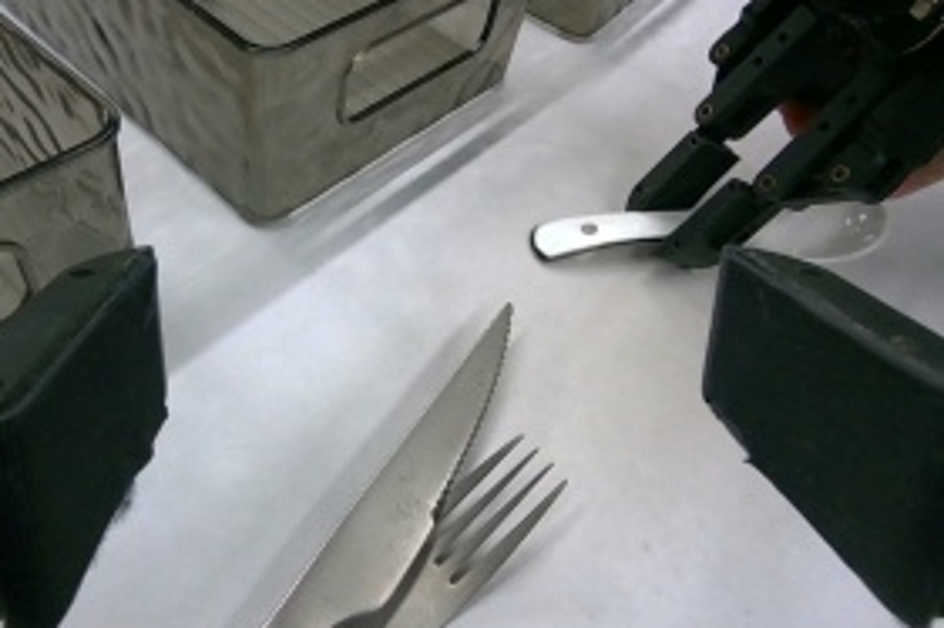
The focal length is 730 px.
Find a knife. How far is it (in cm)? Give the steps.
Location: (351, 579)
Edge pixels: (383, 470), (439, 512)
Span in pixels = √((439 - 383)² + (512 - 470)²) = 70 px
Physical span ≈ 1.8 cm
Depth = focal length · physical span / span in pixels = 730 · 1.8 / 70 = 18.8 cm
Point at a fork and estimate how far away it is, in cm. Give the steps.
Location: (455, 572)
Edge pixels: (439, 526), (492, 572)
Span in pixels = √((492 - 439)² + (572 - 526)²) = 70 px
Physical span ≈ 1.8 cm
Depth = focal length · physical span / span in pixels = 730 · 1.8 / 70 = 18.8 cm
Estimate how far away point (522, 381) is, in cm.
23.3
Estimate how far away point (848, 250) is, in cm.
26.9
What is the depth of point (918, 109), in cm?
20.1
